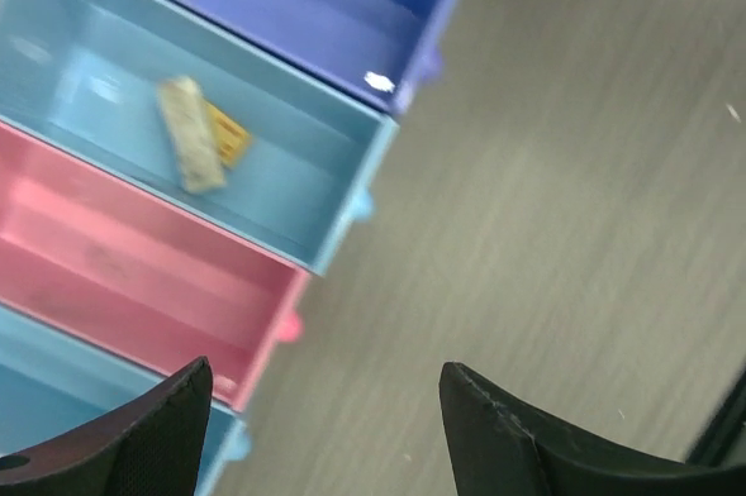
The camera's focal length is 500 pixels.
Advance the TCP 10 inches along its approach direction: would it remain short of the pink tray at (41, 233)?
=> no
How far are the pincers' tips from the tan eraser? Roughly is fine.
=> Approximately 7 inches.
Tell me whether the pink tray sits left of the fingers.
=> yes
